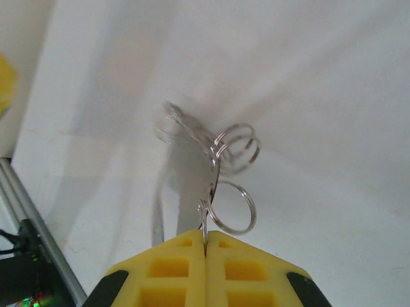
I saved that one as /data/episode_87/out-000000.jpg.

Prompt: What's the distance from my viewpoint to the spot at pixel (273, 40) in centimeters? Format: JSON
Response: {"result_cm": 18.6}

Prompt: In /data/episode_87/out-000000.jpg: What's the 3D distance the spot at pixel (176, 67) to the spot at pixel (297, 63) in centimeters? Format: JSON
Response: {"result_cm": 11.8}

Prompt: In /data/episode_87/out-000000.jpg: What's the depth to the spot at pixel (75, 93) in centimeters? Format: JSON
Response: {"result_cm": 36.9}

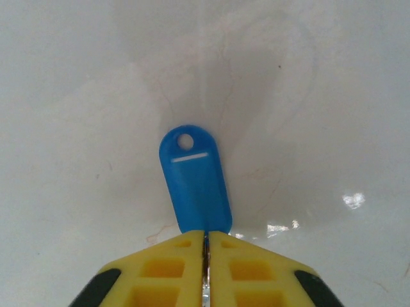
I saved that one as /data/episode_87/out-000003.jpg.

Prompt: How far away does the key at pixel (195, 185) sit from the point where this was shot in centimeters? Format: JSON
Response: {"result_cm": 9.4}

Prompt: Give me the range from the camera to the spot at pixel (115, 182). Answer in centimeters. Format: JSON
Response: {"result_cm": 10.1}

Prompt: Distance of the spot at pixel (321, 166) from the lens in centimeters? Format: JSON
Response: {"result_cm": 9.1}

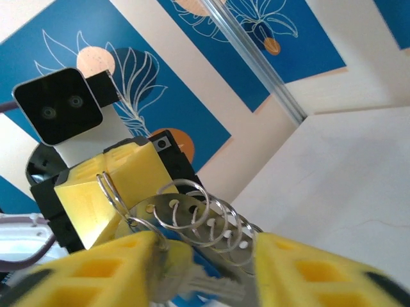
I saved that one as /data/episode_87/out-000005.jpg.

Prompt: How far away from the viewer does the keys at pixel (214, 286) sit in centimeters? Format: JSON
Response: {"result_cm": 10.3}

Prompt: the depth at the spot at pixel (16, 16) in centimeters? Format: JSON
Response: {"result_cm": 63.3}

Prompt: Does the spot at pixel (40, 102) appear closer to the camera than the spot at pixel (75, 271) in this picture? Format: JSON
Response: {"result": false}

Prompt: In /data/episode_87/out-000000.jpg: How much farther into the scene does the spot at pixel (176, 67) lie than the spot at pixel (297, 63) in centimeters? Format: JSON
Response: {"result_cm": 7.1}

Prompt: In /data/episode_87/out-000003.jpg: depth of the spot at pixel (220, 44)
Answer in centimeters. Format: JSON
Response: {"result_cm": 8.5}

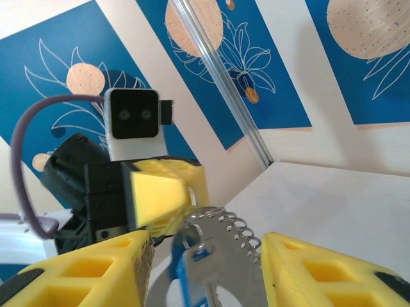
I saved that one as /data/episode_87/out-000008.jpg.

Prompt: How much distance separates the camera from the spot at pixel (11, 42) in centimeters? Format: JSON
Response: {"result_cm": 64.1}

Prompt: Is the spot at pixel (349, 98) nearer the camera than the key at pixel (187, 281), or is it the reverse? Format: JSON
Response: {"result": "key at pixel (187, 281)"}

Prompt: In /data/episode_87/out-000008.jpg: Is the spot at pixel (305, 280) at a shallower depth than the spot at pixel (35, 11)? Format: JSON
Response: {"result": true}

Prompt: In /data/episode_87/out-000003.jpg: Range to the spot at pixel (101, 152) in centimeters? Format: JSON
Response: {"result_cm": 9.9}

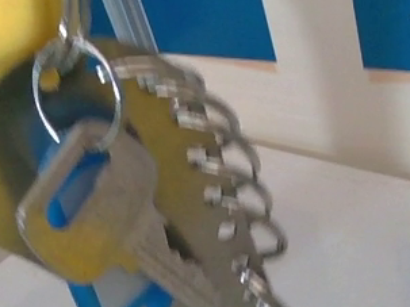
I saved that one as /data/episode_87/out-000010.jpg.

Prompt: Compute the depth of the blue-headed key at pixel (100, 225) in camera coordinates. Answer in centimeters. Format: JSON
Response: {"result_cm": 8.3}

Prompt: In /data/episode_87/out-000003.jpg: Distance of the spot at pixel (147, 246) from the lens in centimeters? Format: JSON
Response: {"result_cm": 10.7}

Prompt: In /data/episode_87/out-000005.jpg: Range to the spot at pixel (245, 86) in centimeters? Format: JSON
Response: {"result_cm": 84.3}

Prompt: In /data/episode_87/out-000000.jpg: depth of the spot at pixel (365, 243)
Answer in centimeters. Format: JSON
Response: {"result_cm": 14.0}

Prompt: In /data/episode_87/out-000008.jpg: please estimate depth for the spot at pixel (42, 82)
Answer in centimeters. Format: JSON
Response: {"result_cm": 67.4}

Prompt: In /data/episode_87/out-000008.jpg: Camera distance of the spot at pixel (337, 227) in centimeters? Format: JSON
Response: {"result_cm": 53.0}

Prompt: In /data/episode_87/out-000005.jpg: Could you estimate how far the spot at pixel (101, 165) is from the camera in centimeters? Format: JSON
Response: {"result_cm": 11.9}

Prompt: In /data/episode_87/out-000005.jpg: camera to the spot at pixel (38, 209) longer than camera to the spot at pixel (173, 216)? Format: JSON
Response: {"result": true}

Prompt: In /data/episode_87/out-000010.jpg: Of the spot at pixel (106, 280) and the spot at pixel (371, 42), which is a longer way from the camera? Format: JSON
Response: {"result": "spot at pixel (371, 42)"}

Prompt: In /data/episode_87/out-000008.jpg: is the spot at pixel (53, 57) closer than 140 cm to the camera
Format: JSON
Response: {"result": true}

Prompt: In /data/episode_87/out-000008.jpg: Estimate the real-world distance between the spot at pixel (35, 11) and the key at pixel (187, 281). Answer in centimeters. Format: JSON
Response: {"result_cm": 81.8}

